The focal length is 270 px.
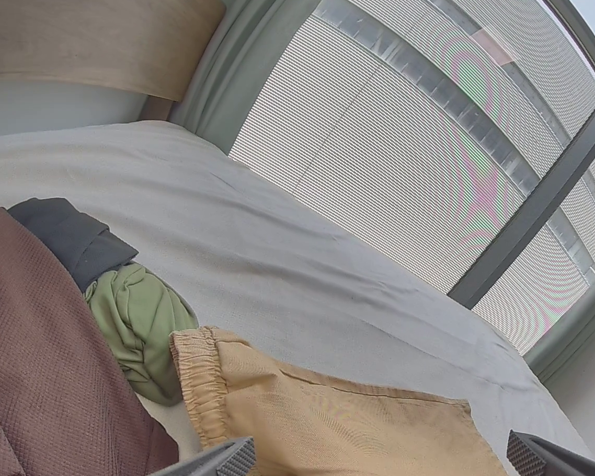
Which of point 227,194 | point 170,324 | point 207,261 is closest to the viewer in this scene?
point 170,324

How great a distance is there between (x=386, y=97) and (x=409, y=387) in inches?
44.17

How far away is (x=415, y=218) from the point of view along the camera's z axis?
1.221 m

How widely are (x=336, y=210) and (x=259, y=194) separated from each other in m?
0.505

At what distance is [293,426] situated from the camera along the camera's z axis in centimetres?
13.5

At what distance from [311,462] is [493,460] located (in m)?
0.384

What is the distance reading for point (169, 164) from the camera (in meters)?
0.646

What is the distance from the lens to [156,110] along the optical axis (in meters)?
0.957

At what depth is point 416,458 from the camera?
0.226m

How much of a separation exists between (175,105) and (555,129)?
1751 millimetres

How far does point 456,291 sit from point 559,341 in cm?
82.3

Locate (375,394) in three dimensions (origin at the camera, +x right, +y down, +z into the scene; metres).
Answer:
(0.092, 0.200, 0.298)

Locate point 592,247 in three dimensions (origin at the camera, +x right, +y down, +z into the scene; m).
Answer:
(1.726, -0.060, 1.014)

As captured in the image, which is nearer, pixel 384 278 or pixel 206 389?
pixel 206 389

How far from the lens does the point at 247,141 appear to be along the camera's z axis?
116.6cm

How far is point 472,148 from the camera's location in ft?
3.591

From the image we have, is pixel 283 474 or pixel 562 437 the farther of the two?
pixel 562 437

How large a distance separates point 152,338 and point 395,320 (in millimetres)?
491

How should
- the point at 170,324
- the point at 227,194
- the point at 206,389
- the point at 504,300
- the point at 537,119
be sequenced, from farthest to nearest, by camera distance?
1. the point at 504,300
2. the point at 537,119
3. the point at 227,194
4. the point at 170,324
5. the point at 206,389

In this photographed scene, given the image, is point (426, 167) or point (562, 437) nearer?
point (562, 437)

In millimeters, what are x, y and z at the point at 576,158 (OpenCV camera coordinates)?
(1370, -526, 933)

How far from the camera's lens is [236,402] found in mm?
150

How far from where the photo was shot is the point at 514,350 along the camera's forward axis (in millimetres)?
1028
